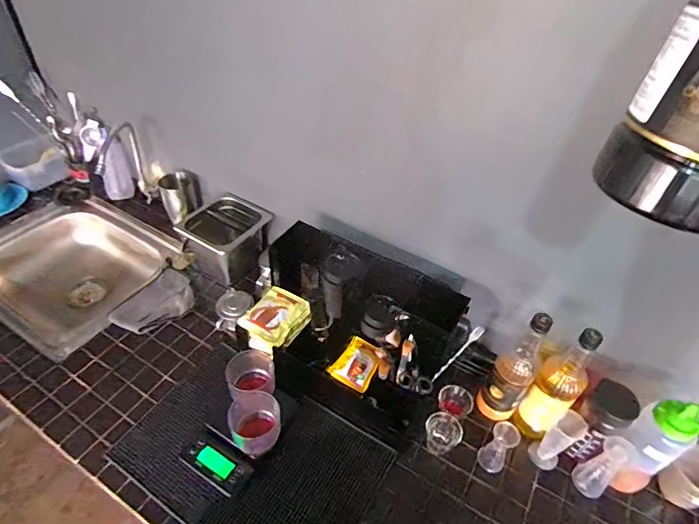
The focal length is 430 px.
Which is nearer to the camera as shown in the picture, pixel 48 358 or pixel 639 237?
pixel 639 237

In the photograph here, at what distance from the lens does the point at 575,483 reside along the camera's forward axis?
78.6 cm

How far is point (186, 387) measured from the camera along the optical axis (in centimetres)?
88.1

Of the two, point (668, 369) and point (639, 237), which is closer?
point (639, 237)

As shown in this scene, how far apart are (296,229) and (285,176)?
0.605 ft

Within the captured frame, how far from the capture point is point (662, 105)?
0.628 ft

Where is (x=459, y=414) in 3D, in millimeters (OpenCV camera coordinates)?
(210, 292, 832)

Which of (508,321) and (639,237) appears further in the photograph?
(508,321)

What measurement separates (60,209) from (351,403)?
3.533 feet

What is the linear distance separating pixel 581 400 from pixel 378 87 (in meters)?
0.712

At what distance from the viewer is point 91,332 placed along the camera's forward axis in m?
0.985

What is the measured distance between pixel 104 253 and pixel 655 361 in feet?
4.728

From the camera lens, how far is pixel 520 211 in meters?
0.742

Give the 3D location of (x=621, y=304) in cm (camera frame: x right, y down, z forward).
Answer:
(41.9, 6.5, 66.6)

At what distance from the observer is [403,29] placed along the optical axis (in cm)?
83.9

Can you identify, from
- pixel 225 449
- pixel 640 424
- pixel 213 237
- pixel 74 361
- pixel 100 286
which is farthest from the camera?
pixel 100 286

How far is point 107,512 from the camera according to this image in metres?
1.429

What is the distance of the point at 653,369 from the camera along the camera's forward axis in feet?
2.419

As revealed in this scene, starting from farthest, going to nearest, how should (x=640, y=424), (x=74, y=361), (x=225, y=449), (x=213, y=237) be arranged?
(x=213, y=237) > (x=74, y=361) > (x=225, y=449) > (x=640, y=424)

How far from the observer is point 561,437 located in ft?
2.492

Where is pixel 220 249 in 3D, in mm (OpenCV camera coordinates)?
(-290, -28, 972)

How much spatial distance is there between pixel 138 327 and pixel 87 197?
576 millimetres

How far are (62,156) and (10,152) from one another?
6.72 inches
